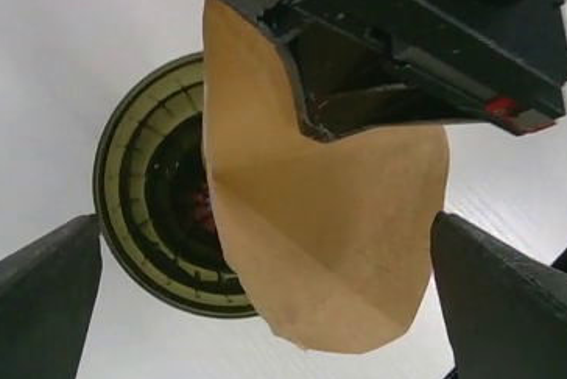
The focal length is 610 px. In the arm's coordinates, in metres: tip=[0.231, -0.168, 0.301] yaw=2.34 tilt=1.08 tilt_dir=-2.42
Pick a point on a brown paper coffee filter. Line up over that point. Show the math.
Brown paper coffee filter: at (323, 222)
Where the gripper would land: (249, 240)
Offset right in the image ~ 0.027 m
Offset up in the image ~ 0.007 m
Image right, in the arm's axes = (cos(yaw), sin(yaw)) = (cos(2.34), sin(2.34)) = (-0.696, 0.718)
Image up, in the arm's axes = (-sin(yaw), cos(yaw)) = (-0.718, -0.696)
Move = offset right * image right + offset up * image up = 0.027 * (-0.696, 0.718) + 0.007 * (-0.718, -0.696) = (-0.024, 0.015) m
Target = tip + move = (0.231, -0.168) + (-0.024, 0.015) = (0.207, -0.153) m
Distance to move = sqrt((-0.024)**2 + 0.015**2) = 0.028 m
Lined up already (within 0.02 m)? 0.028 >= 0.02, so no
